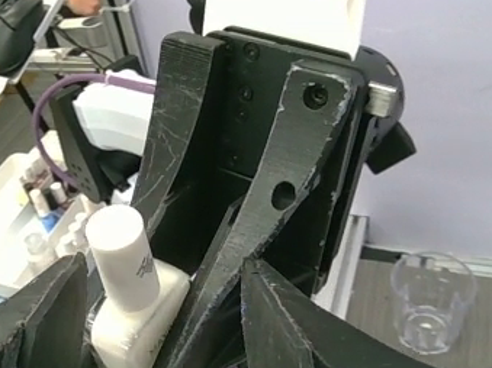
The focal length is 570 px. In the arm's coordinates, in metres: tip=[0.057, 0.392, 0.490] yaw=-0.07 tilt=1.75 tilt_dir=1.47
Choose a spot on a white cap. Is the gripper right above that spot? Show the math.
White cap: pixel (116, 236)
Where the gripper would land: (183, 353)
Offset right in the image ≈ -0.010 m
Offset up in the image ≈ 0.004 m
Image right, in the arm's axes = (cos(yaw), sin(yaw)) = (cos(-0.07), sin(-0.07)) = (0.998, -0.070)
Image up, in the arm's axes = (-sin(yaw), cos(yaw)) = (0.070, 0.998)
Move = offset right · image right + offset up · image up = -0.010 · (0.998, -0.070) + 0.004 · (0.070, 0.998) = (-0.010, 0.005) m
Goal = tip + move = (0.057, 0.392) + (-0.010, 0.005) = (0.047, 0.397) m
Length of the move = √((-0.010)² + 0.005²) = 0.011 m
Lined up (within 0.02 m)? 0.011 < 0.02, so yes
